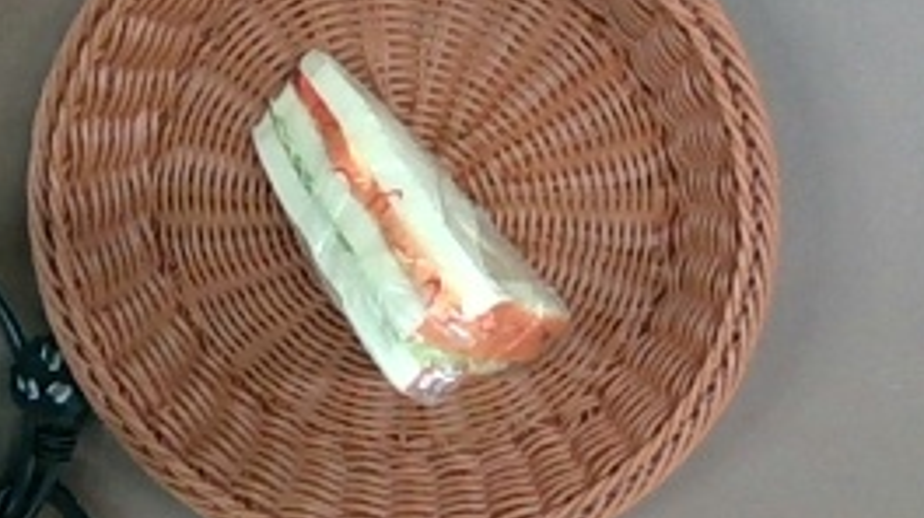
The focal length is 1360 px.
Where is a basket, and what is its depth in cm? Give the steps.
Pixel: (537, 36)
Endpoints: (33, 204), (775, 204)
Apparent span = 775 - 33 = 742 px
Actual span ≈ 28.8 cm
Depth = focal length × actual span / apparent span = 1360 × 28.8 / 742 = 52.8 cm
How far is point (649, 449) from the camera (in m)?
0.547
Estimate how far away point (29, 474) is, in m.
0.600
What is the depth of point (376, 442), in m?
0.591
